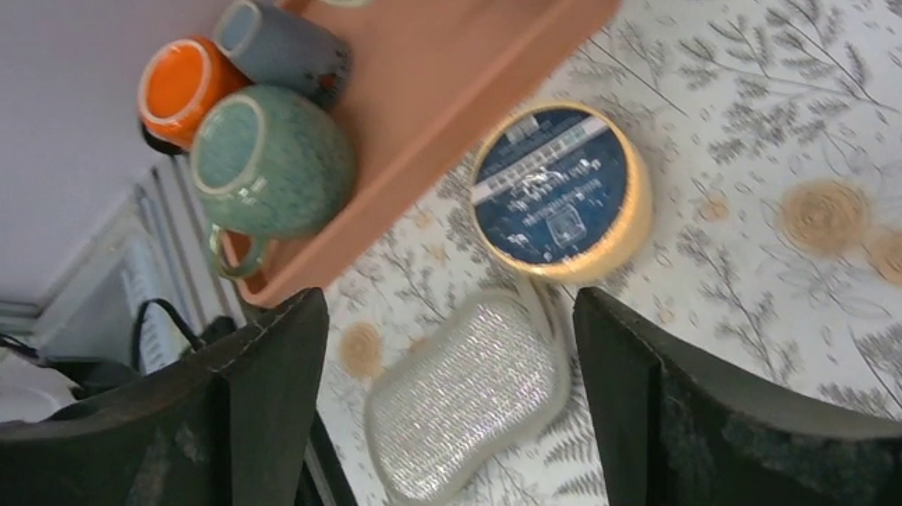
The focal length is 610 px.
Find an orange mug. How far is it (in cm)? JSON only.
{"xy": [190, 77], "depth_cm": 45.0}
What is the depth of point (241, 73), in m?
0.459
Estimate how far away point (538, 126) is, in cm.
35.8
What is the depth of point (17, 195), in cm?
58.4
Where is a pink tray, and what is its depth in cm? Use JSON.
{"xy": [457, 49], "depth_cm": 43.5}
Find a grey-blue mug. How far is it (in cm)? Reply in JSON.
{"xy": [280, 49], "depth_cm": 43.5}
